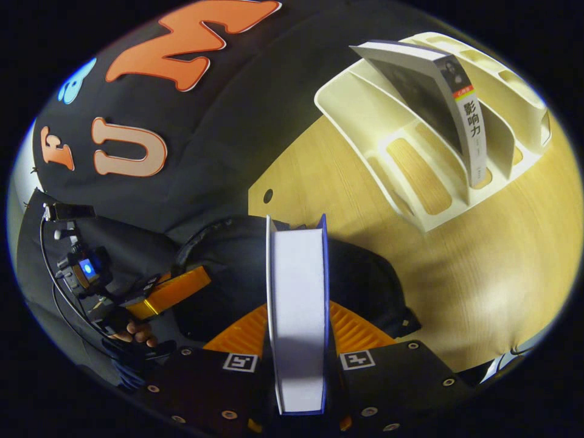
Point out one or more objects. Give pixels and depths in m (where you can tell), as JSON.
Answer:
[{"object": "bag", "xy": [369, 280]}, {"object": "cream bookshelf", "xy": [388, 121], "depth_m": 0.288}]

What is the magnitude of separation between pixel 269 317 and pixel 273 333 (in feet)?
0.041

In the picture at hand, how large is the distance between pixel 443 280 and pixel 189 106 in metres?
0.661

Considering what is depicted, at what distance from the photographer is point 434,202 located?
243 millimetres

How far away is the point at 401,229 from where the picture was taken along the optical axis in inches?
11.16

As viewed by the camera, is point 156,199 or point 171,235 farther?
point 171,235

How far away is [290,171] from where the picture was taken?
1.933ft

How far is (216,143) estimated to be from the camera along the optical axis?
52.0cm

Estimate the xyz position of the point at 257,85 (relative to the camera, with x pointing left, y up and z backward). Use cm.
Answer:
(8.4, 37.3, -36.6)

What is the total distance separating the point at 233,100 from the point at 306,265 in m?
0.496

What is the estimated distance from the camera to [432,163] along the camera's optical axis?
0.824 feet

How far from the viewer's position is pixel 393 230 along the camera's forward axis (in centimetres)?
29.5

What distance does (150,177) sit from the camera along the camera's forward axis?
55.3 centimetres

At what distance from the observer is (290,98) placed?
0.427 m

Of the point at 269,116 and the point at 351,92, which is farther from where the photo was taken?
the point at 269,116

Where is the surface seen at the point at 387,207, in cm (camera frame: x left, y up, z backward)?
(-16.8, 2.3, -31.2)

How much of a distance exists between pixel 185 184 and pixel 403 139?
70.4cm

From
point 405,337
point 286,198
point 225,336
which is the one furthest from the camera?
point 286,198
